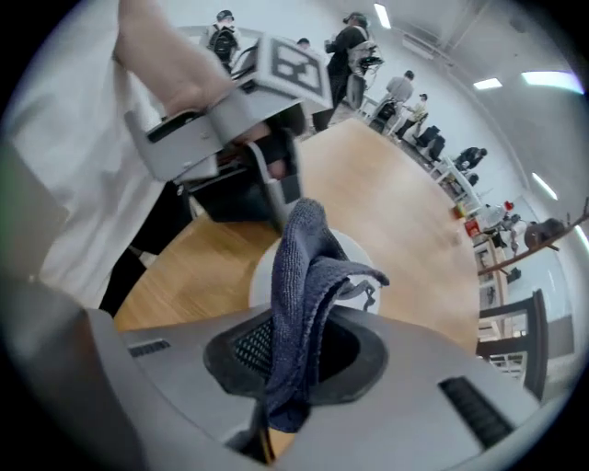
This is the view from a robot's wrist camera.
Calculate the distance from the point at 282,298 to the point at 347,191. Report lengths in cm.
22.8 centimetres
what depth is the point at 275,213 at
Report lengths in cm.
11.8 centimetres
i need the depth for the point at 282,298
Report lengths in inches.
3.0 inches
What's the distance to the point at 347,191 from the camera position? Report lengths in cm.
24.4 centimetres
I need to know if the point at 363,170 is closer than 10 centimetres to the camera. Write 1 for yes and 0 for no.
0
